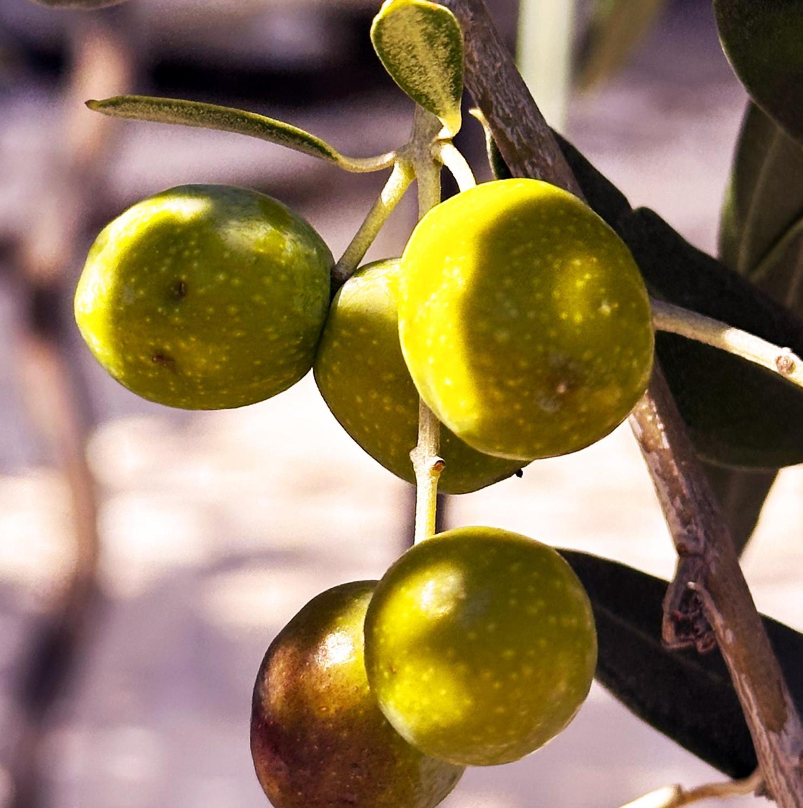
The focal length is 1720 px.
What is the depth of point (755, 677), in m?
0.14
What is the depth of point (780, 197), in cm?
19.7
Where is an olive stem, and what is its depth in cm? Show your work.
Pixel: (426, 417)
Edges: (419, 106), (426, 536)
Apparent span = √((426 - 419)² + (536 - 106)²) = 430 px
Real span ≈ 3.2 cm
Depth = focal length × real span / apparent span = 1720 × 3.2 / 430 = 12.8 cm
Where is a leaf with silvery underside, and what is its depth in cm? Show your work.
Pixel: (225, 124)
Edges: (87, 102), (387, 160)
Apparent span = √((387 - 87)² + (160 - 102)²) = 306 px
Real span ≈ 2.4 cm
Depth = focal length × real span / apparent span = 1720 × 2.4 / 306 = 13.5 cm
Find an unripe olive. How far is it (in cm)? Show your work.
Pixel: (523, 320)
Edges: (467, 191), (578, 448)
Apparent span = √((578 - 467)² + (448 - 191)²) = 280 px
Real span ≈ 1.9 cm
Depth = focal length × real span / apparent span = 1720 × 1.9 / 280 = 11.7 cm
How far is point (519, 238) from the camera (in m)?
0.12
